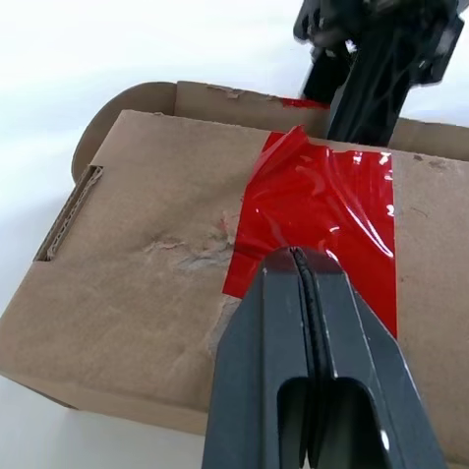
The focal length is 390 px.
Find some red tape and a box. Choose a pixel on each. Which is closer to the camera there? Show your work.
Red tape: pixel (317, 197), depth ~ 12.4 cm
Box: pixel (111, 324), depth ~ 9.9 cm
Comparison: 9.9 < 12.4
Closer to the camera: box
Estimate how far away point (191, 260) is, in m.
0.110
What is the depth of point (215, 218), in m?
0.118
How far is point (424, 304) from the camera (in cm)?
10.5
